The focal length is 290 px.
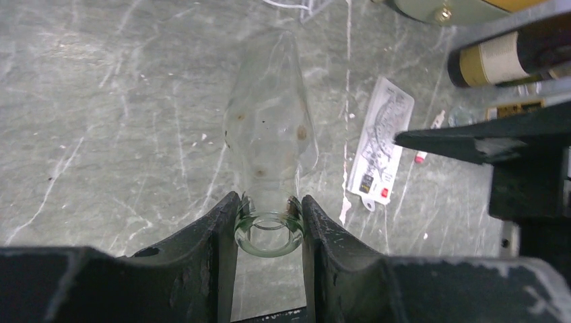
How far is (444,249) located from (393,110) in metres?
0.264

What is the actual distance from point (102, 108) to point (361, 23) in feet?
1.142

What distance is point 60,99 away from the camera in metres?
0.257

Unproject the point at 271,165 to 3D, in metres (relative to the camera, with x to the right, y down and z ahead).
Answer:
(-0.007, 0.001, 0.153)

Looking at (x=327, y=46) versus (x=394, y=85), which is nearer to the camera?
(x=327, y=46)

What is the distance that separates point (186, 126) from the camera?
307mm

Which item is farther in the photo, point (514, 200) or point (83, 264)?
point (514, 200)

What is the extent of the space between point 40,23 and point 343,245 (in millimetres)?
319

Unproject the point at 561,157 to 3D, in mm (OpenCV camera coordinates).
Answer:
(159, -3, 165)

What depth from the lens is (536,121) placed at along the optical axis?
0.155 meters

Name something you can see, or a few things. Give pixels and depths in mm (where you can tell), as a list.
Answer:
- clear glass bottle (269, 128)
- printed card (380, 145): 426 mm

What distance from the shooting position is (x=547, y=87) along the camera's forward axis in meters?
0.630

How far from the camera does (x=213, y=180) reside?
1.051ft

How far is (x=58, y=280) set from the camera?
0.034m

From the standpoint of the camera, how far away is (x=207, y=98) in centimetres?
31.6

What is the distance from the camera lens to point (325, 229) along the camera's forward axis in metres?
0.094

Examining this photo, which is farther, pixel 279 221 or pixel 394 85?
pixel 394 85

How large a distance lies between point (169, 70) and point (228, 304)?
0.838 feet
